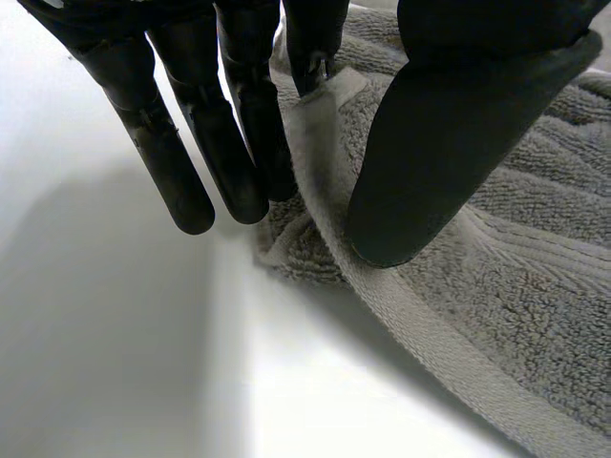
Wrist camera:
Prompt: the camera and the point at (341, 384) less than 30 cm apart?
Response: yes

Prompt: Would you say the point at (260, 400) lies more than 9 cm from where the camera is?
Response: yes

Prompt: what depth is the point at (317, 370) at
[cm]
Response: 20.8

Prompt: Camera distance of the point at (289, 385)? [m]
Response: 0.203

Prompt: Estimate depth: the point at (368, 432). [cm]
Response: 19.9

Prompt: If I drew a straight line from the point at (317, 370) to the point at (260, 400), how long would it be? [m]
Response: 0.034

